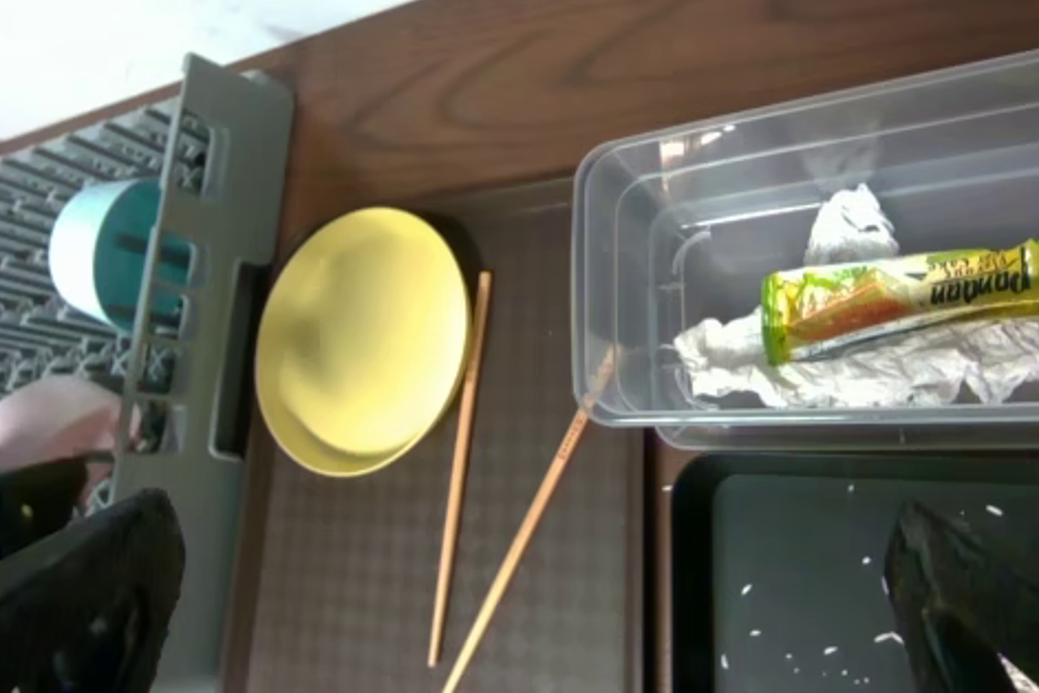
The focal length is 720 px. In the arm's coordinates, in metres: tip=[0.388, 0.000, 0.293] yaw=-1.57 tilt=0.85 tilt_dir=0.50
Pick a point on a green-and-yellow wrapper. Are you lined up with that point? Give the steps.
Green-and-yellow wrapper: at (918, 294)
Spot straight below the gripper: (822, 524)
Error right in the picture: about 0.055 m
Error up in the picture: about 0.100 m
Picture right, in the arm's axes = (cos(yaw), sin(yaw)) = (cos(-1.57), sin(-1.57)) = (0.001, -1.000)
Picture up, in the arm's axes = (-sin(yaw), cos(yaw)) = (1.000, 0.001)
Move = error right * picture right + error up * picture up = 0.055 * (0.001, -1.000) + 0.100 * (1.000, 0.001) = (0.100, -0.055) m
Goal = tip + move = (0.388, 0.000) + (0.100, -0.055) = (0.488, -0.055) m
Length of the move = sqrt(0.100^2 + (-0.055)^2) = 0.114 m
Lined up (within 0.02 m)? 0.114 >= 0.02, so no
